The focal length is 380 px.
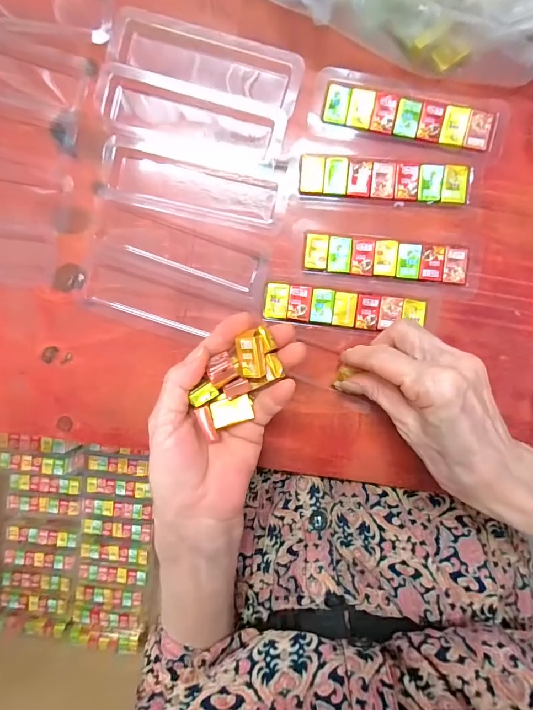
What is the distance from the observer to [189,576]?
23.3 cm

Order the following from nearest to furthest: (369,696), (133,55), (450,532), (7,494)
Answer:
(369,696), (133,55), (450,532), (7,494)

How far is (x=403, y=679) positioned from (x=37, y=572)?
0.708m

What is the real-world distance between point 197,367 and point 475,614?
0.876ft

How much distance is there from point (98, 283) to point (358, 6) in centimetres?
25.9

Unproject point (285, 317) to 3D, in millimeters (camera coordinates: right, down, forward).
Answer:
(14, -28, 281)

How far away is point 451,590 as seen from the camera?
0.921 feet

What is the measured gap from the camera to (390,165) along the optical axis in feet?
0.888

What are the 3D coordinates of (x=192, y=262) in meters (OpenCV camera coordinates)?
(-0.058, -0.072, 0.290)

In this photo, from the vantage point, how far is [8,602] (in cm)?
68.4

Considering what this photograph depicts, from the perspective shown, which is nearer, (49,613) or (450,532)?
(450,532)

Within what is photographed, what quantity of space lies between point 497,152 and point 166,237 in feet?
0.824

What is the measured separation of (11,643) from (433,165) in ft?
3.165

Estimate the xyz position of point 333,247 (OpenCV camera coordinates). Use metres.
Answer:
(0.049, -0.079, 0.277)

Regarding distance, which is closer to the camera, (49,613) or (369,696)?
(369,696)

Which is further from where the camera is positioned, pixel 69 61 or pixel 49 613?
pixel 49 613

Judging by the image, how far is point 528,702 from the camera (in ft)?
0.674

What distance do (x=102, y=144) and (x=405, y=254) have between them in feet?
0.789

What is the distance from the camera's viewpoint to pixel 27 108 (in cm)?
28.1

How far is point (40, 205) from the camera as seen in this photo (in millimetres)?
287

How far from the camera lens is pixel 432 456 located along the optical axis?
9.10 inches

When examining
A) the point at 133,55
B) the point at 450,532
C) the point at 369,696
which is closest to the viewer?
the point at 369,696

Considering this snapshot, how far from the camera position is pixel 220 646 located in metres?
0.262
